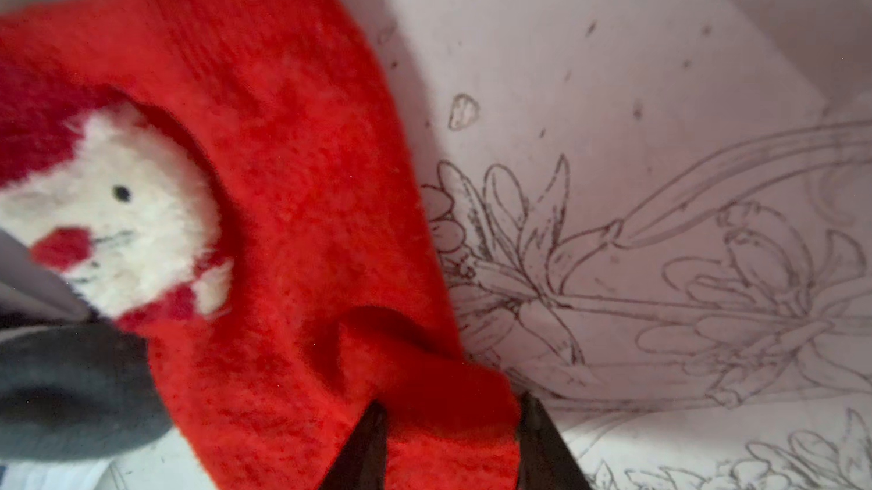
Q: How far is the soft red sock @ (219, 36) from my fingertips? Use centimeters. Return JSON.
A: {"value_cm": 9.0}
